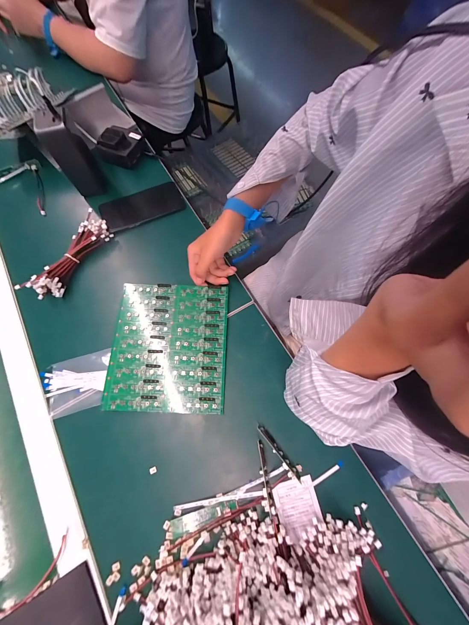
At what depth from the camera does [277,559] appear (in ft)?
0.86

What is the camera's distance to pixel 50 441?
0.34 m

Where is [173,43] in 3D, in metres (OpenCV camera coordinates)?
(-0.168, -0.743, 0.683)

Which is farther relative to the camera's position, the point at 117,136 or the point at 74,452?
the point at 117,136

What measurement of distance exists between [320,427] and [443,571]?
557 millimetres

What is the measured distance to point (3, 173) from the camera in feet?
1.60

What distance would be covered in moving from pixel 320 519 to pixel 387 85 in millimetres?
473

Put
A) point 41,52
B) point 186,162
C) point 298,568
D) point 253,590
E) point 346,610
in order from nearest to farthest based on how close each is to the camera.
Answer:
point 346,610 < point 253,590 < point 298,568 < point 41,52 < point 186,162

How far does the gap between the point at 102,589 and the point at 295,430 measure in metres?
0.29

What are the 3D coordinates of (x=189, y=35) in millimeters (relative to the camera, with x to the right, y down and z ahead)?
(-130, -793, 708)

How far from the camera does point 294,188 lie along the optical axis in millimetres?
425

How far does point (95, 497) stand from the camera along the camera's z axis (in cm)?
32.1

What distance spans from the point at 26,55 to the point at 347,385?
1.03 meters

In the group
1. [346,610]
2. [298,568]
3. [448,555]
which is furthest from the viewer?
[448,555]

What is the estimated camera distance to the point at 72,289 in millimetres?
420

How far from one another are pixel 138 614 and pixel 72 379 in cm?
29.1

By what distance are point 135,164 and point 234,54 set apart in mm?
1771

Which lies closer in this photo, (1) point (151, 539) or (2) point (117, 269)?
(1) point (151, 539)

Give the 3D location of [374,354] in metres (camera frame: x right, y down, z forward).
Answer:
(0.102, 0.031, 0.179)

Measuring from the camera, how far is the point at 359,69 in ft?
0.89

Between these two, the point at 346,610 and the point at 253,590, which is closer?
the point at 346,610

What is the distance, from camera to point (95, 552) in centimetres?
30.3

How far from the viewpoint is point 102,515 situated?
31.5cm
